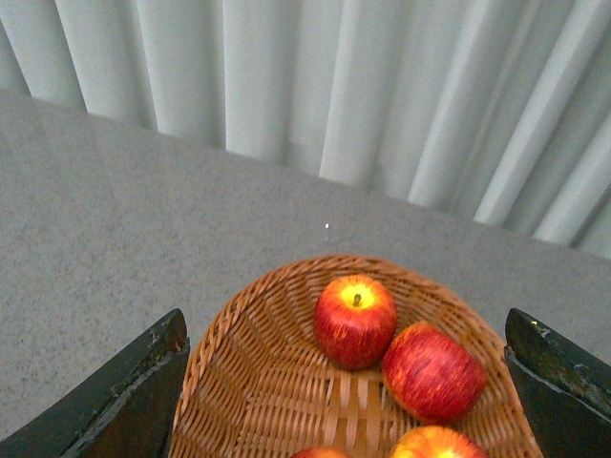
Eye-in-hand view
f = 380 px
Query: Report the depth value at the red apple near x=355, y=310. Measure in inches. Tell me briefly.
Result: Close to 11.7 inches.
Query: Determine the physical width of the red apple near x=355, y=310. Measure in inches. Tell me briefly.
Result: Around 2.5 inches, I'd say.
